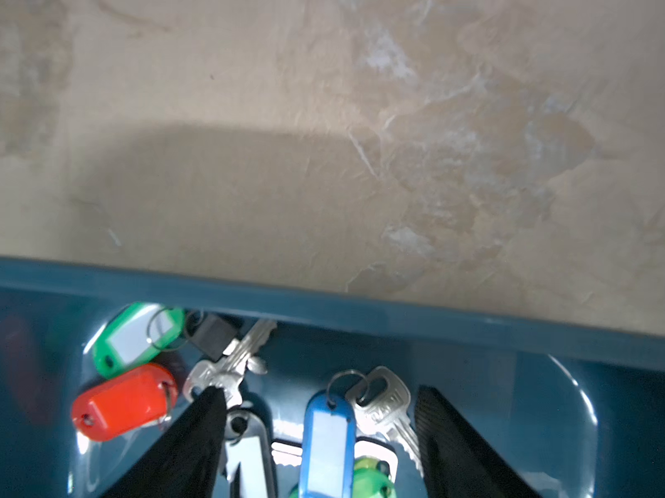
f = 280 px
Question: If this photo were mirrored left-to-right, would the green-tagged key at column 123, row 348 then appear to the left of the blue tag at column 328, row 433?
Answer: No.

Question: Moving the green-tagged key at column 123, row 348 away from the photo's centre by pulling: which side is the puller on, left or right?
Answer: Left.

